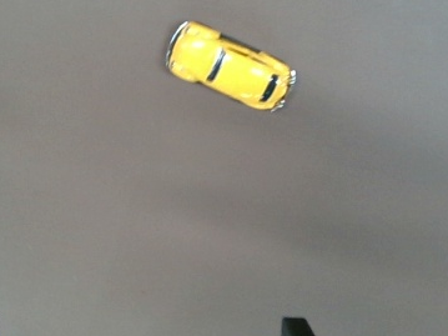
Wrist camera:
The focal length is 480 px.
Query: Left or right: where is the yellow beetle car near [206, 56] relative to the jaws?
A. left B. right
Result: B
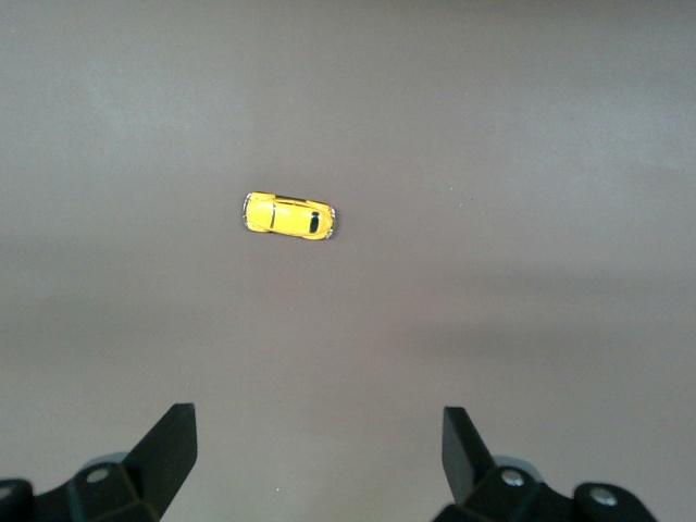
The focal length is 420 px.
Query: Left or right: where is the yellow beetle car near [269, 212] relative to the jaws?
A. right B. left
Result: B
